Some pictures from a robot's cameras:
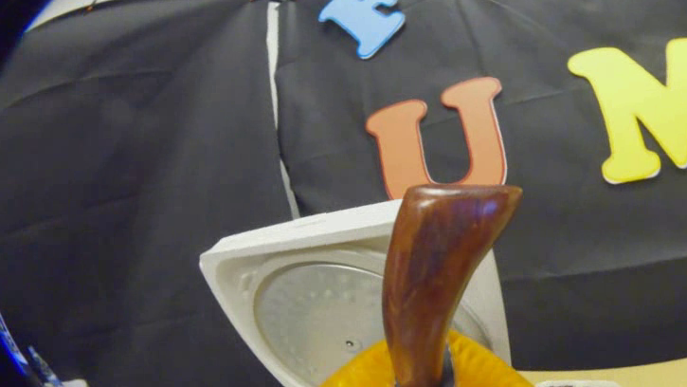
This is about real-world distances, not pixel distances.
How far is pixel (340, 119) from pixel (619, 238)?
67.6 cm

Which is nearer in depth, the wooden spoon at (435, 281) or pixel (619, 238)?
the wooden spoon at (435, 281)

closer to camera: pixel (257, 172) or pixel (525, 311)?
pixel (525, 311)

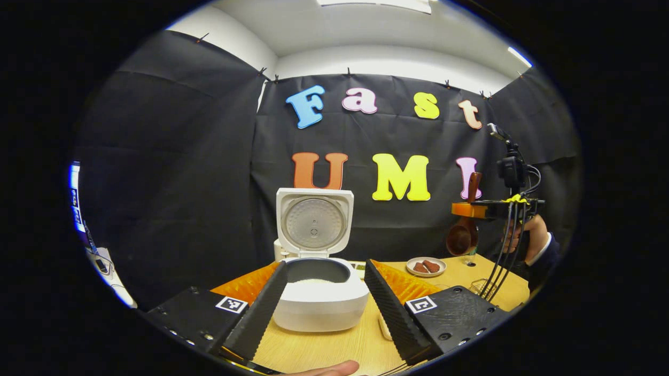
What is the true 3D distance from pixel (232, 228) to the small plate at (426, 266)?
97.0 cm

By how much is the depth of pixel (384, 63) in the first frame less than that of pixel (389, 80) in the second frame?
25.0 cm

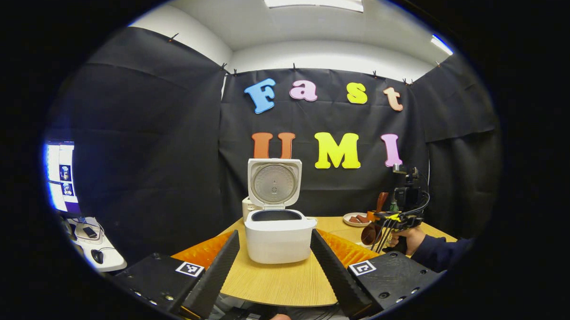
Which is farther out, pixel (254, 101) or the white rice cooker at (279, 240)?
pixel (254, 101)

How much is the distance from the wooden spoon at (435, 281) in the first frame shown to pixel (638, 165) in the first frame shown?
56.3 cm

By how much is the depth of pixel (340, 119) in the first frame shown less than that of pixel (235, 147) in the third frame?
31.8 cm

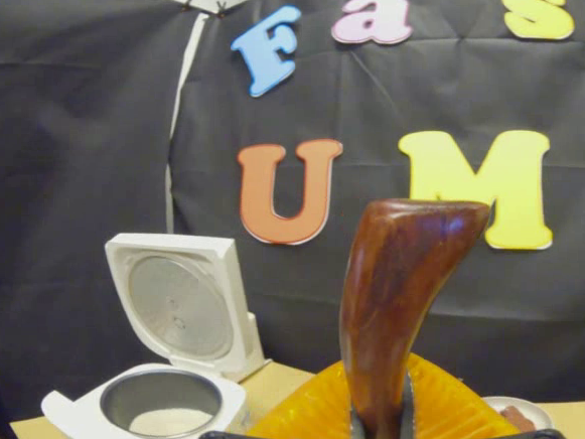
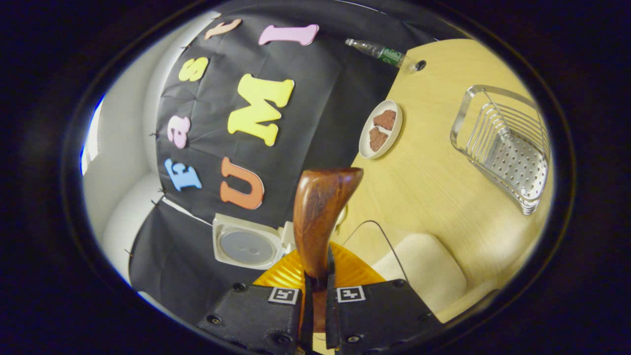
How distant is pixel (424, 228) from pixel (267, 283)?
23.9 cm

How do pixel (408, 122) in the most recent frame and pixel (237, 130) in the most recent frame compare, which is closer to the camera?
pixel (408, 122) in the most recent frame

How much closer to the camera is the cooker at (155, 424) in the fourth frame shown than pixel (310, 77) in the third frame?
69.9 cm

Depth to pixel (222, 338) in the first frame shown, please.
69.7 cm

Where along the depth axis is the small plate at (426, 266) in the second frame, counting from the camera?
60.1 cm

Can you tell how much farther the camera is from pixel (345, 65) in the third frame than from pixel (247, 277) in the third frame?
83.9 cm

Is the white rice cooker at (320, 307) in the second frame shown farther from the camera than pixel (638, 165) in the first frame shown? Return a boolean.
false

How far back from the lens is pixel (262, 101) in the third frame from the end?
109.4 cm

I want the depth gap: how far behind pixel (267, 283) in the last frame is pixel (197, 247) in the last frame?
75.7 cm

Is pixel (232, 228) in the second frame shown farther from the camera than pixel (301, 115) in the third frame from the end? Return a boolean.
false

